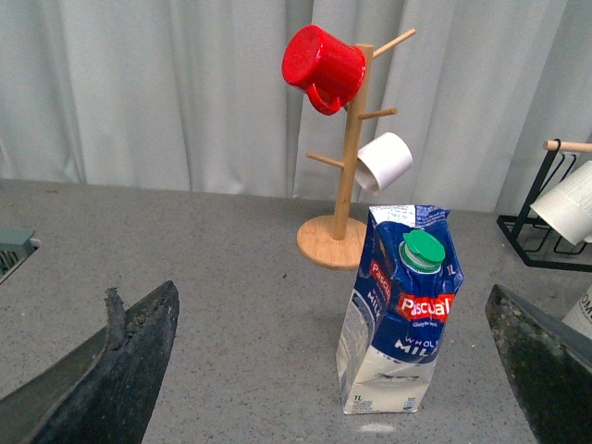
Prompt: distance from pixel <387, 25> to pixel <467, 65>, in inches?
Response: about 5.6 inches

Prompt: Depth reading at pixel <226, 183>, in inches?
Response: about 27.7 inches

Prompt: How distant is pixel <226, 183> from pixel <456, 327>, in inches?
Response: about 18.2 inches

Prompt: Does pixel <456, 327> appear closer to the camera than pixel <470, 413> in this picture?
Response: no

